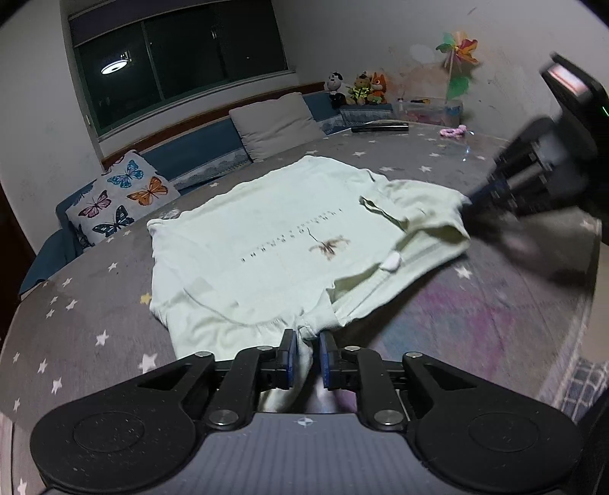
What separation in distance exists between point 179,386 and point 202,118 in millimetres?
2375

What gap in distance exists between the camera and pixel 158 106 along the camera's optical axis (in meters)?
2.016

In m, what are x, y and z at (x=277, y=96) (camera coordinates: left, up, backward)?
(0.291, 1.585, -2.272)

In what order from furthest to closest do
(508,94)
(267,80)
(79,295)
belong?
(267,80) > (508,94) > (79,295)

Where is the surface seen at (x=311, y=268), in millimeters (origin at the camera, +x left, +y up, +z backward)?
(-3, 0, -289)

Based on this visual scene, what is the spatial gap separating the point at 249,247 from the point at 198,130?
1.772m

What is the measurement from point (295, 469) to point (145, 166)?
5.969ft

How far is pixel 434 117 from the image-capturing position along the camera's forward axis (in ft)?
4.713

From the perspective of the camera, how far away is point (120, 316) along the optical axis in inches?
11.51

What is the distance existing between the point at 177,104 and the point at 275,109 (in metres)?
0.997

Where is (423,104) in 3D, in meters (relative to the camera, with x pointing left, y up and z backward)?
(-0.701, 1.009, -1.440)

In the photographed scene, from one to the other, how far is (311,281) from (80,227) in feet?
5.374

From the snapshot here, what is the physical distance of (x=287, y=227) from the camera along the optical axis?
36.6 centimetres

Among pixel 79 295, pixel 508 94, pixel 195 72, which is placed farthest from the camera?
pixel 195 72

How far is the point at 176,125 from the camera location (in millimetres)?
1857

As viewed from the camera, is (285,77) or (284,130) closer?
(284,130)

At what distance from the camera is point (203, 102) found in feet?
6.988

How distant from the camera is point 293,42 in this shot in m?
2.229

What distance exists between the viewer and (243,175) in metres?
0.600

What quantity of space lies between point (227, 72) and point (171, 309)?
9.458ft

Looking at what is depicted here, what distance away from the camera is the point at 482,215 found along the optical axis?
304mm

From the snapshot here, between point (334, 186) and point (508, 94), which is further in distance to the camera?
point (508, 94)

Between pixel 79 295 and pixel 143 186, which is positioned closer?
pixel 79 295
